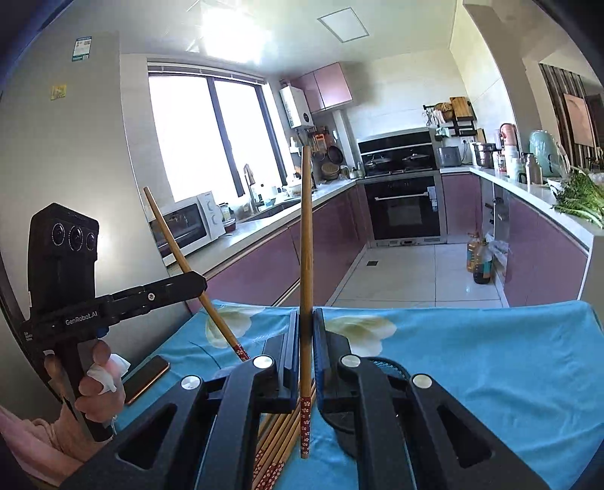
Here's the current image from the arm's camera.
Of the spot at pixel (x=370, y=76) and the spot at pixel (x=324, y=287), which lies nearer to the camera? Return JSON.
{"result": "spot at pixel (x=324, y=287)"}
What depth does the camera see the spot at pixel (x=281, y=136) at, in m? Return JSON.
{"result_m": 2.21}
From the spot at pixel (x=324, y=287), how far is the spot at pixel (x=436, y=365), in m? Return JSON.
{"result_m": 1.35}
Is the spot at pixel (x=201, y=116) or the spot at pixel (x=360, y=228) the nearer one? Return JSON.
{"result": "spot at pixel (x=201, y=116)"}
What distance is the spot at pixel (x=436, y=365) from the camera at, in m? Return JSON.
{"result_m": 0.26}
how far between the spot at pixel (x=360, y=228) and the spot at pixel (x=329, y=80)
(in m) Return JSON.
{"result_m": 1.81}
